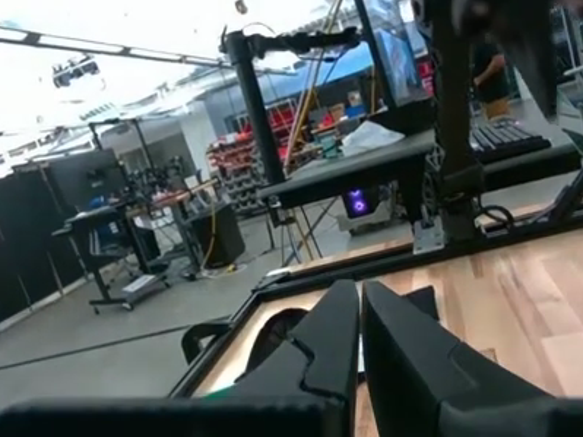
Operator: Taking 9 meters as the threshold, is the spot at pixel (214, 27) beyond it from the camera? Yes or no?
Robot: no
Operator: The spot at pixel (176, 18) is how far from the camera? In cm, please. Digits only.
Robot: 475.3
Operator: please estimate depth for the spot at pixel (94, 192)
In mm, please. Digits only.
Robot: 4669
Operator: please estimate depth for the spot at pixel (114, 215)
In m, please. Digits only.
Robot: 4.522
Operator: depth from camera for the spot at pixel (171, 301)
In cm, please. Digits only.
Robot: 399.0
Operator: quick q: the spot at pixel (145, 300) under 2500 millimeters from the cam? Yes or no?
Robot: no
